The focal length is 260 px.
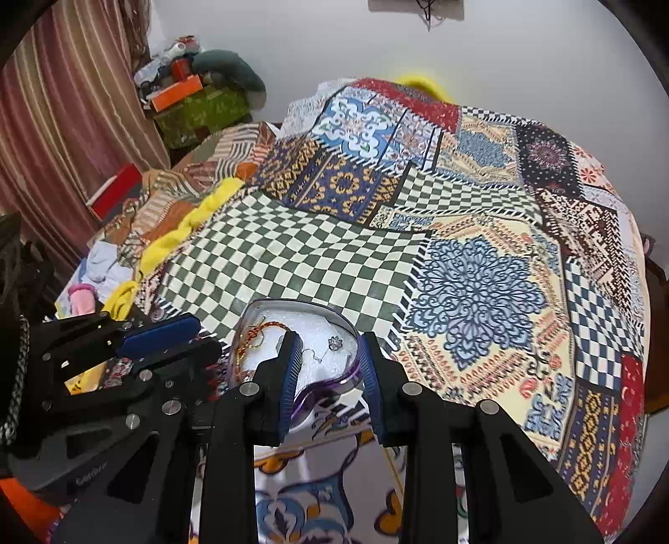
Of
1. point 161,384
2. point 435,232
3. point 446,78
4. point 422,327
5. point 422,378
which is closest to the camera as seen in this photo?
point 161,384

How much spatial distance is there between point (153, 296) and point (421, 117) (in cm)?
55.7

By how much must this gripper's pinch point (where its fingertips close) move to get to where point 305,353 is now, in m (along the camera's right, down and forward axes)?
(-0.016, 0.018, 0.050)

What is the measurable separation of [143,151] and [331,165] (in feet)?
5.124

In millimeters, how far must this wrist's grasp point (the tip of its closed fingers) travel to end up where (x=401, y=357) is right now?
80

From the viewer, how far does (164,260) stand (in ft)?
0.985

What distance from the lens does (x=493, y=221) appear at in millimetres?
239

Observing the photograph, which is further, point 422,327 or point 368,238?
point 368,238

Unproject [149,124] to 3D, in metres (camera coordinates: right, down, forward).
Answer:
(-1.094, -0.942, 1.118)

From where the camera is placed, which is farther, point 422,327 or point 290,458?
point 422,327

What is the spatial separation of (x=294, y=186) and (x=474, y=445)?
342 millimetres

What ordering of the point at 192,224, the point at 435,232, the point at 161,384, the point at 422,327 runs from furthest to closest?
the point at 192,224 > the point at 435,232 > the point at 422,327 > the point at 161,384

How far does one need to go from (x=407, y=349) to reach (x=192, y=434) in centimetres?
16.0

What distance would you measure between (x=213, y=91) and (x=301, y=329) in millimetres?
1490

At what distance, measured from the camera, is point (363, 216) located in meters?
0.311

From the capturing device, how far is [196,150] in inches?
34.42

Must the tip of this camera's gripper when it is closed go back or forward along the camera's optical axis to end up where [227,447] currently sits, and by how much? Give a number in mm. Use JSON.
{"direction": "back", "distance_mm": 76}

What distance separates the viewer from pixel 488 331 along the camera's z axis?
0.168m

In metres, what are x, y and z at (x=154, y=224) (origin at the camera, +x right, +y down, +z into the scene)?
(-0.485, -0.148, 0.605)

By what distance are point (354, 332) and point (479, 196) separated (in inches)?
10.87

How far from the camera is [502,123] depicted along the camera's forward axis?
0.427 metres

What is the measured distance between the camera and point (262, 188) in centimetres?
33.1

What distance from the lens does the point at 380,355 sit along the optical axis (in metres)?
0.100

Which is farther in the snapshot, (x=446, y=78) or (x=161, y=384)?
(x=446, y=78)

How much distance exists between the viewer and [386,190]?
1.114ft

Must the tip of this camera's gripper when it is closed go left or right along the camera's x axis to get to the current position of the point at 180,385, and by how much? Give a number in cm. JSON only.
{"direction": "left", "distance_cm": 7.8}

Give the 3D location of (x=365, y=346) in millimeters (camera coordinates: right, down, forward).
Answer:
(17, 30, 109)
